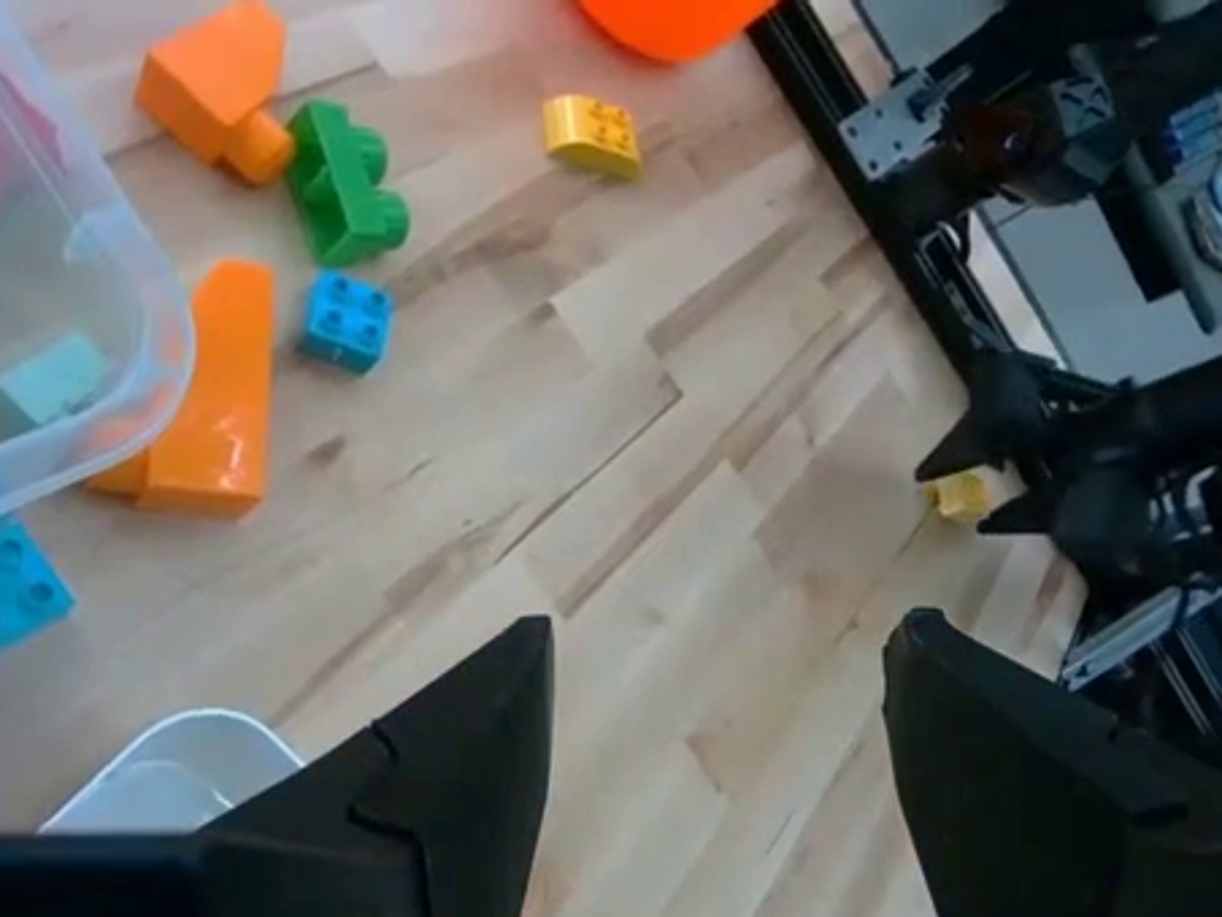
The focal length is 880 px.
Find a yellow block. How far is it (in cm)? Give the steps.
Position in the image: (590, 131)
Edges: (546, 122), (636, 145)
Span in the image = sqrt((636 - 546)**2 + (145 - 122)**2) = 93 px
Actual span ~ 5.3 cm
Distance from the camera = focal length * actual span / span in the image = 880 * 5.3 / 93 = 50.2 cm
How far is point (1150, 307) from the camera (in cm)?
103.6
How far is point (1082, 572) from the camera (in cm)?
74.8
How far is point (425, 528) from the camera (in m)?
0.387
